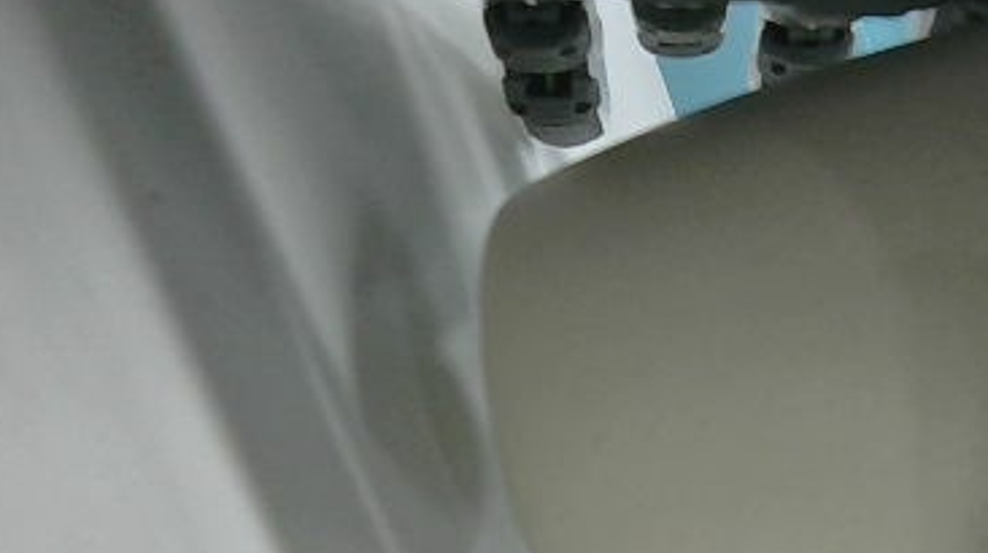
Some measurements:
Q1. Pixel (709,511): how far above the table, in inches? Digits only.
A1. 1.6

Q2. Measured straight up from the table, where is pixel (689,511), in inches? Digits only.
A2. 1.5

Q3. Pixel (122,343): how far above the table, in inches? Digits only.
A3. 0.0

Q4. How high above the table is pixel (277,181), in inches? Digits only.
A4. 0.0

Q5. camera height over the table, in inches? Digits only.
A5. 2.5

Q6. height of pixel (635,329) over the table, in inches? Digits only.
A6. 1.5

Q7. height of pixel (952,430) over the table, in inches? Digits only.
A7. 2.5

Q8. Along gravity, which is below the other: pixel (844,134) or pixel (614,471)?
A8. pixel (614,471)

